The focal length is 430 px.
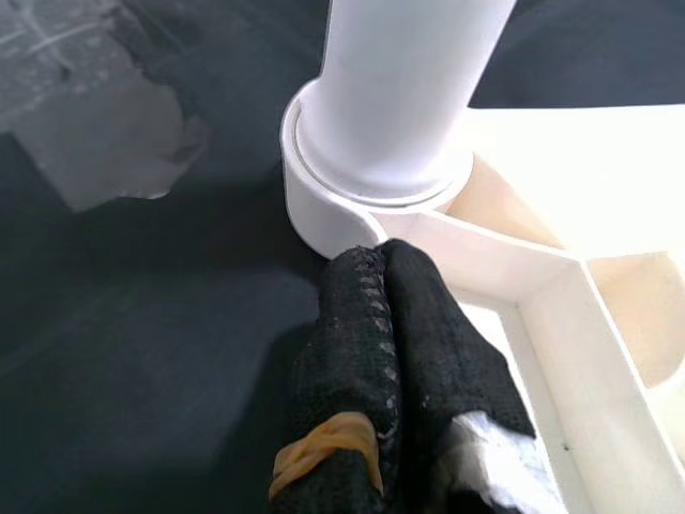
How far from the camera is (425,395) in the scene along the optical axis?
0.058 m

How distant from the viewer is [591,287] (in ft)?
0.562

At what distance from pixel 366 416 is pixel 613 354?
0.470 ft

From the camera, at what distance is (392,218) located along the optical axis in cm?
15.2

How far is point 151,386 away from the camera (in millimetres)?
144

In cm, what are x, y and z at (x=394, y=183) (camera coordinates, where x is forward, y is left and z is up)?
(14.9, -1.8, 2.4)

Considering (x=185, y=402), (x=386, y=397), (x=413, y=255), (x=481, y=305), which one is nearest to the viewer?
(x=386, y=397)

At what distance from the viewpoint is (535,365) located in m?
0.191

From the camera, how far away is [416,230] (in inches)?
6.37

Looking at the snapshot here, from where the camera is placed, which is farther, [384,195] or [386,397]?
[384,195]

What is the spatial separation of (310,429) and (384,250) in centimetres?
4.4

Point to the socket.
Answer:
(321,209)

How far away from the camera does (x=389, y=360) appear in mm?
61

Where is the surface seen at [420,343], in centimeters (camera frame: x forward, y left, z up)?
(6.3, -1.1, -1.3)

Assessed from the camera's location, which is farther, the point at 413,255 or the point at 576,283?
the point at 576,283

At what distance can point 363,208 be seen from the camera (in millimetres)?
150

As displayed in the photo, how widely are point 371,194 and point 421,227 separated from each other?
0.024 m
